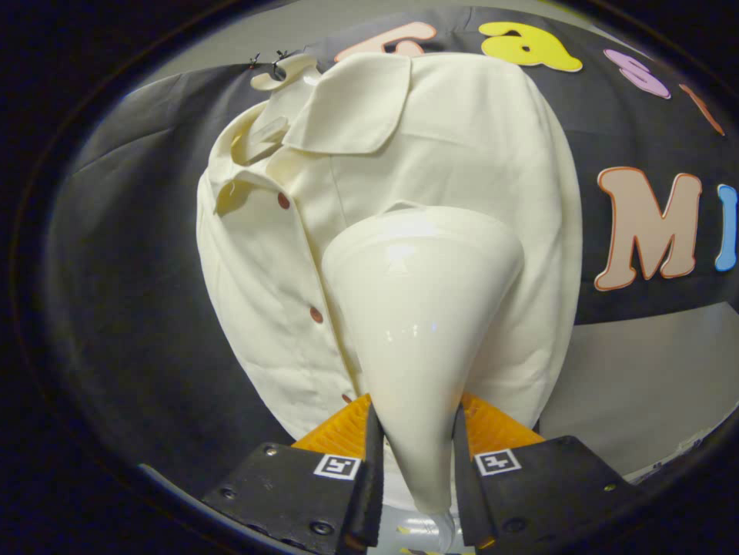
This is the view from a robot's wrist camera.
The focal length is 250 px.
Is the separation between the spot at pixel (x=601, y=144) and the camera under 20 cm? True or false?
False

Is the separation between the spot at pixel (x=603, y=146) and the camera under 11 cm? True or false?
False

Is the separation between the spot at pixel (x=576, y=126) and the camera under 20 cm? True or false?
False

Is the separation between the spot at pixel (x=581, y=198) and the camera under 80 cm? True or false?
True

